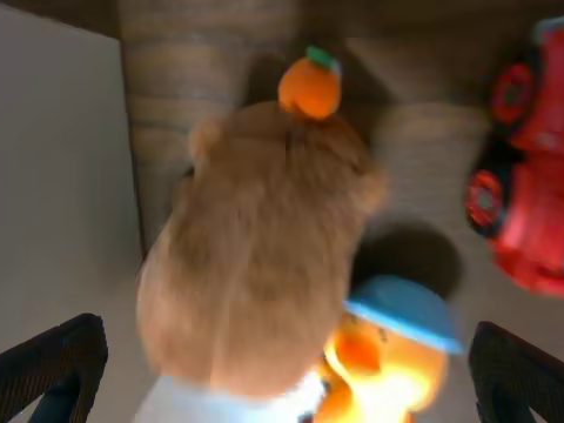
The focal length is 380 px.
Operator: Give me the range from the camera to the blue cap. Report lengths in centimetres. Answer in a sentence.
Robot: Along the camera's viewing axis, the blue cap is 15.3 cm out.
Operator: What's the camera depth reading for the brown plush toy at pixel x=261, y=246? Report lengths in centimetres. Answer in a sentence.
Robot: From the lens, the brown plush toy at pixel x=261, y=246 is about 11.6 cm away.
